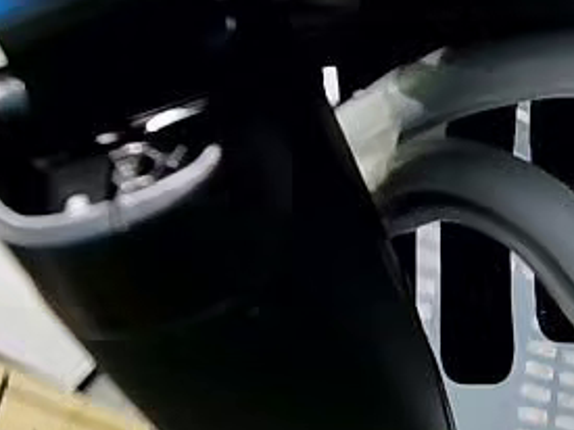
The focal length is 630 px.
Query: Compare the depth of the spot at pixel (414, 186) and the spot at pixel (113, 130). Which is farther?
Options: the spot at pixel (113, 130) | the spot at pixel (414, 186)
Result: the spot at pixel (414, 186)
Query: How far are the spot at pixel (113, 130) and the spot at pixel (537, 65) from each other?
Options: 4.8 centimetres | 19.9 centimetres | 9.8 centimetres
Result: 4.8 centimetres
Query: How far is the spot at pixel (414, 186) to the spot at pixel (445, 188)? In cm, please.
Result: 0.5 centimetres.
